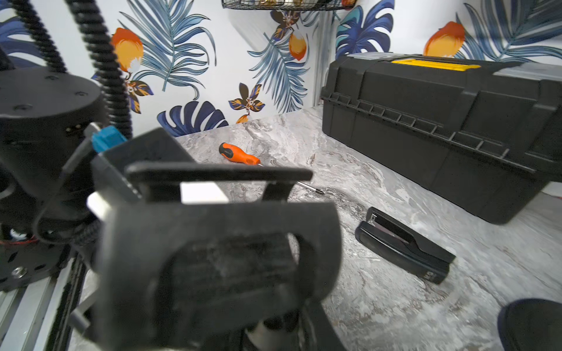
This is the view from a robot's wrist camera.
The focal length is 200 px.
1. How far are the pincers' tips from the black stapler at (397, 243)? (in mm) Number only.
219
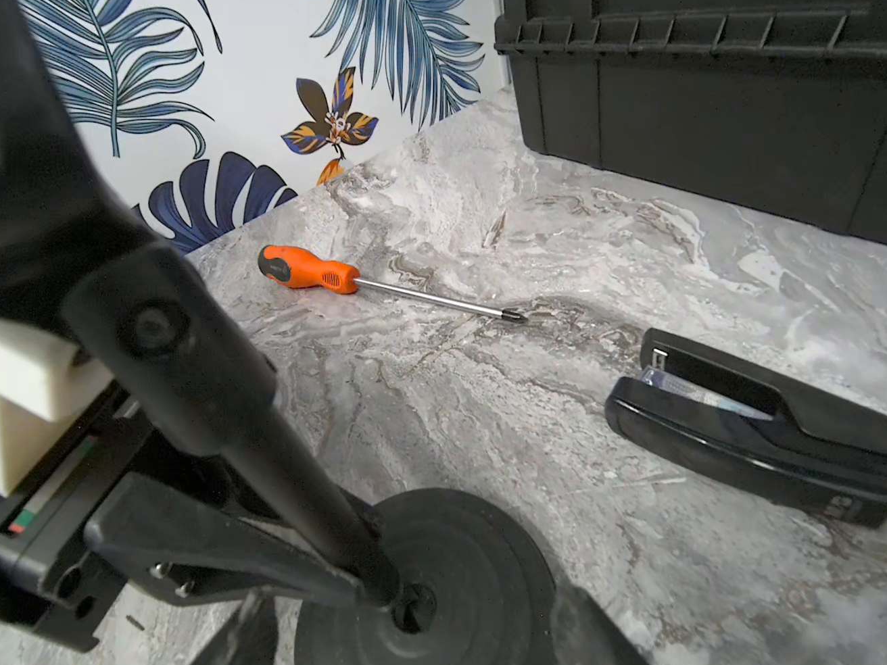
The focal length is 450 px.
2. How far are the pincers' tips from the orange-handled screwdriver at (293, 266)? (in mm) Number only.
345
